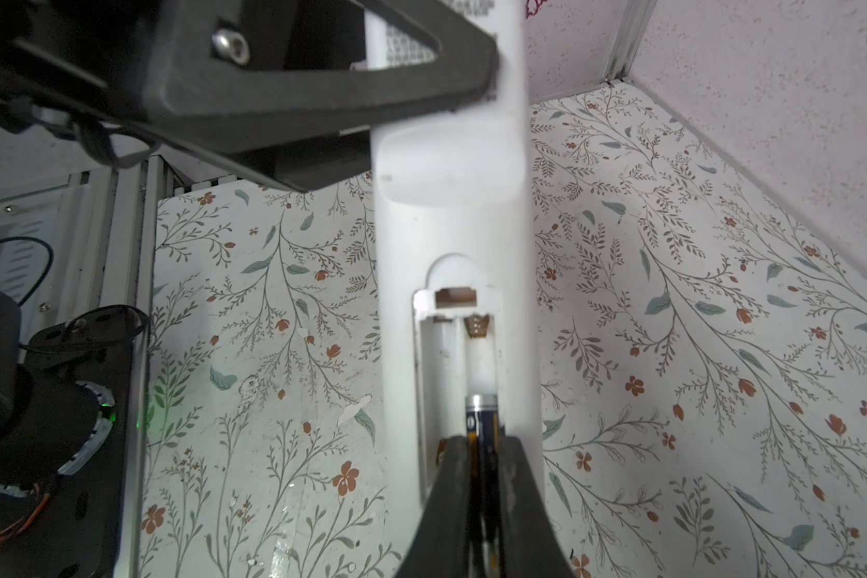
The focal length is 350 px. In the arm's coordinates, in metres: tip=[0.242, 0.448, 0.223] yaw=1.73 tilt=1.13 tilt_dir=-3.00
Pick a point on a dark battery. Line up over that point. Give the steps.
Dark battery: at (480, 414)
Going straight down, the gripper lands at: (472, 516)
Offset right in the image ≈ -0.001 m
Offset up in the image ≈ 0.008 m
Image right, in the arm's axes = (cos(yaw), sin(yaw)) = (cos(1.73), sin(1.73)) = (-0.159, 0.987)
Image up, in the arm's axes = (-sin(yaw), cos(yaw)) = (-0.987, -0.159)
Move = offset right × image right + offset up × image up = -0.001 × (-0.159, 0.987) + 0.008 × (-0.987, -0.159) = (-0.008, -0.002) m
Target = tip + move = (0.242, 0.448) + (-0.008, -0.002) = (0.234, 0.446) m
Distance to move = √((-0.008)² + (-0.002)²) = 0.008 m
Lined up before moving (within 0.02 m)? 0.008 < 0.02, so yes
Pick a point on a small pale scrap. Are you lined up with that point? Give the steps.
Small pale scrap: at (351, 411)
Going straight down, the gripper lands at: (472, 516)
Offset right in the image ≈ -0.102 m
Offset up in the image ≈ 0.067 m
Image right, in the arm's axes = (cos(yaw), sin(yaw)) = (cos(1.73), sin(1.73)) = (-0.159, 0.987)
Image up, in the arm's axes = (-sin(yaw), cos(yaw)) = (-0.987, -0.159)
Move = offset right × image right + offset up × image up = -0.102 × (-0.159, 0.987) + 0.067 × (-0.987, -0.159) = (-0.050, -0.111) m
Target = tip + move = (0.242, 0.448) + (-0.050, -0.111) = (0.192, 0.337) m
Distance to move = √((-0.050)² + (-0.111)²) = 0.122 m
Lined up (within 0.02 m)? 0.122 ≥ 0.02, so no
